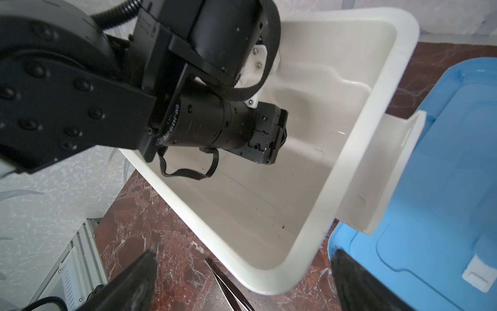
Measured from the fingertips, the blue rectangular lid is 25.6 centimetres away.
